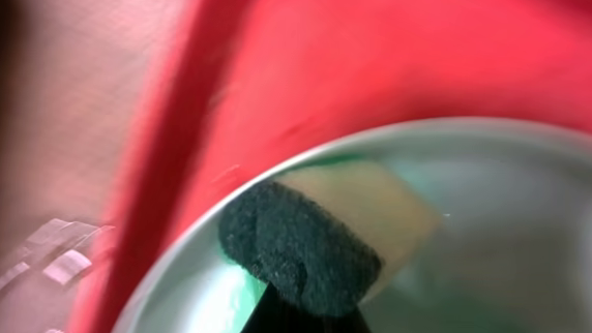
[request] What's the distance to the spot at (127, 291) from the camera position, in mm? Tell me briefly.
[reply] About 105 millimeters.
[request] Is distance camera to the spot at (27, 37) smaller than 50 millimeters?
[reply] no
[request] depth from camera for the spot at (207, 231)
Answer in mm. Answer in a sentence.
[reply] The depth is 104 millimeters.
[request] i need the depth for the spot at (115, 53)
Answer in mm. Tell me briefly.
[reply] Close to 105 millimeters.
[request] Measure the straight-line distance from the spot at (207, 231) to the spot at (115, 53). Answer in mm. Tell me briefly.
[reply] About 62 millimeters apart.
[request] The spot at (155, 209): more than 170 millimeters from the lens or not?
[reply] no
